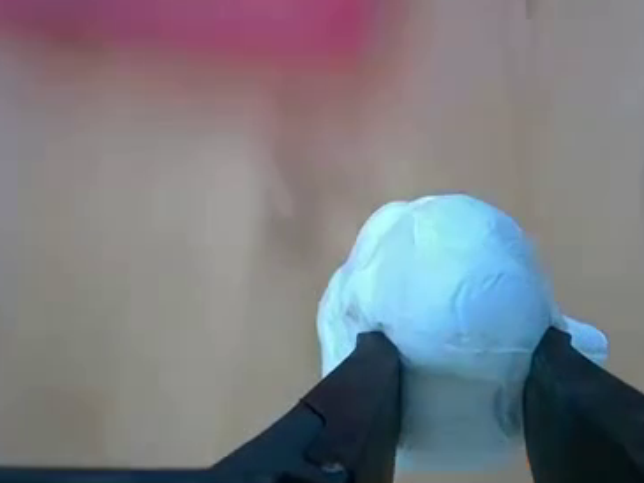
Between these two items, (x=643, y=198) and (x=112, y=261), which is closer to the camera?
(x=643, y=198)

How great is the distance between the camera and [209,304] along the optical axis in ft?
0.72

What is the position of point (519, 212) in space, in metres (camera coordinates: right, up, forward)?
(0.074, 0.011, 0.206)

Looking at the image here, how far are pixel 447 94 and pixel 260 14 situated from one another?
0.249ft

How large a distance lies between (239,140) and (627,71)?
0.482 feet

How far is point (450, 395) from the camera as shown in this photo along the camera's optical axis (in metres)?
0.09

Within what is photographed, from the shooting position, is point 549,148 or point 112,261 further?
point 112,261

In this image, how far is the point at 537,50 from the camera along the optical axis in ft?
0.67

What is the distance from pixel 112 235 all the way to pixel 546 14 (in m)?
0.18

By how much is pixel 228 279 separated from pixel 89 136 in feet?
0.25

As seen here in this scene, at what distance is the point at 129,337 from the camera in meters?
0.23

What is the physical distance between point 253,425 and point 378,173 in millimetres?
106

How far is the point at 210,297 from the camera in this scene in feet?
0.72

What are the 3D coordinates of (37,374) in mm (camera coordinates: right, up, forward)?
(-108, -51, 231)

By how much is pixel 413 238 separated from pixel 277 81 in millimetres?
134

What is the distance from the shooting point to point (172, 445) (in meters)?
0.22

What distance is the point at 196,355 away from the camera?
0.22 metres

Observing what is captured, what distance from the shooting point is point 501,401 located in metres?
0.09

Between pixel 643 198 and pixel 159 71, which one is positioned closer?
pixel 643 198

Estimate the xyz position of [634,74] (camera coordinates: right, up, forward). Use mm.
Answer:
(116, 62, 201)

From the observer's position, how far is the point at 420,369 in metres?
0.09
